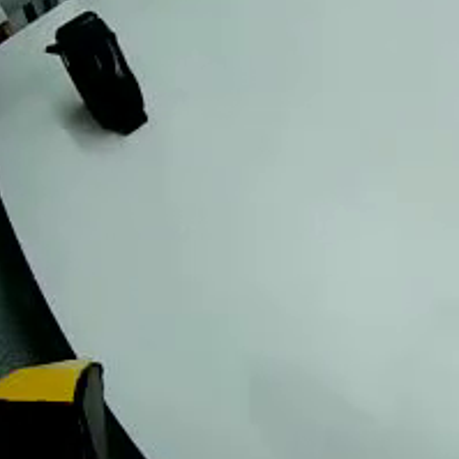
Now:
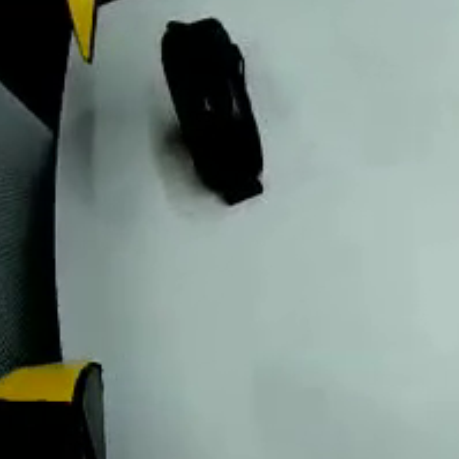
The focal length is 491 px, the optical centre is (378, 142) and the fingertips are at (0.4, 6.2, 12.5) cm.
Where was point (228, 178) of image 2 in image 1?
[121, 119]
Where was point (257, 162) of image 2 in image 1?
[140, 101]
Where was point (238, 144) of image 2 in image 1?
[124, 89]
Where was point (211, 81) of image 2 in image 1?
[96, 45]
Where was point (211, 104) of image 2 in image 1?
[99, 62]
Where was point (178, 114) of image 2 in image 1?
[77, 82]
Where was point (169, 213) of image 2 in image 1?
[85, 158]
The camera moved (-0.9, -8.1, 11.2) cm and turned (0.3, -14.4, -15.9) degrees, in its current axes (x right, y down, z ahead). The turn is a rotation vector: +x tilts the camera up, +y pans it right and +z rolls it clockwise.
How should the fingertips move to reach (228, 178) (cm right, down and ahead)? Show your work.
Match in image 1: (121, 119)
Lens distortion: too large to triangulate
Depth by eye ≈ 27.8 cm
Right of the camera ≈ -8.8 cm
Down from the camera ≈ 2.1 cm
Offset = (right, down, depth) - fingertips = (-8.8, 2.1, 27.8) - (0.4, 6.2, 12.5) = (-9.2, -4.1, 15.3) cm
Would closing now pinch that exact spot? no
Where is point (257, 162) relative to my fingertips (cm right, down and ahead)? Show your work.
Match in image 1: (140, 101)
Lens distortion: too large to triangulate
Depth by eye ≈ 28.4 cm
Right of the camera ≈ -7.2 cm
Down from the camera ≈ 1.2 cm
Offset = (right, down, depth) - fingertips = (-7.2, 1.2, 28.4) - (0.4, 6.2, 12.5) = (-7.6, -5.0, 15.9) cm
Would closing now pinch that exact spot? no
